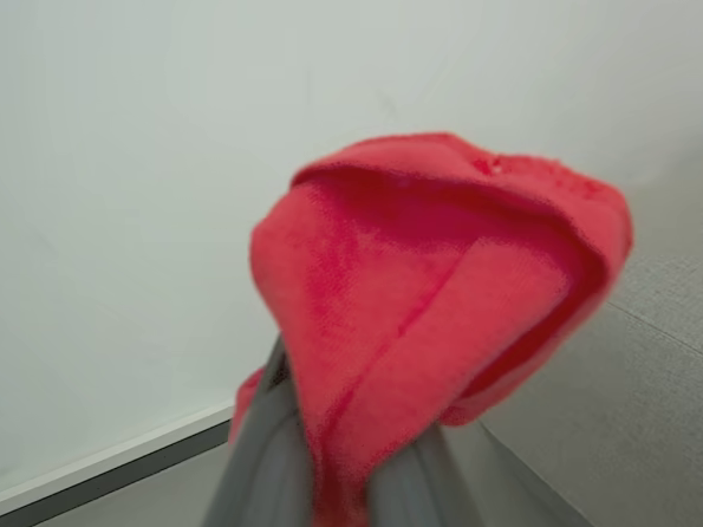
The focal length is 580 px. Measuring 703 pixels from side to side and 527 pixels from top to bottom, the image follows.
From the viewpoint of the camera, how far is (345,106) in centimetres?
68.7

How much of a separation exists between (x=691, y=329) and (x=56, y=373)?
64.5 cm

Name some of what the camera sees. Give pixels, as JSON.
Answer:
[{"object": "red garment", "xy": [417, 274]}]

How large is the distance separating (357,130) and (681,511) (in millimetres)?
506

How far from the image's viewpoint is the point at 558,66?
821mm

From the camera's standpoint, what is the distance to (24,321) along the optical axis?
603 millimetres

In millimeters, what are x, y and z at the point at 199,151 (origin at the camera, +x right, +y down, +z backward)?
(-166, -123, -622)

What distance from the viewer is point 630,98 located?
0.92 metres

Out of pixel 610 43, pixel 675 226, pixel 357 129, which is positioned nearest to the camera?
pixel 675 226

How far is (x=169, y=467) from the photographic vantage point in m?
0.78

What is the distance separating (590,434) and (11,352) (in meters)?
0.60

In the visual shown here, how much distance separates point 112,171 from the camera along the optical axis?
0.59 meters

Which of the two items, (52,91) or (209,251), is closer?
(52,91)

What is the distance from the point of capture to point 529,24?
30.11 inches

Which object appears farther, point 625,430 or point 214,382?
point 214,382

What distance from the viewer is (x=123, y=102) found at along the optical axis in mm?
563

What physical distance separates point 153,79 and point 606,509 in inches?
24.31

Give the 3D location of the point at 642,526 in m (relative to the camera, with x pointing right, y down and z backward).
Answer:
(0.263, 0.238, -0.527)
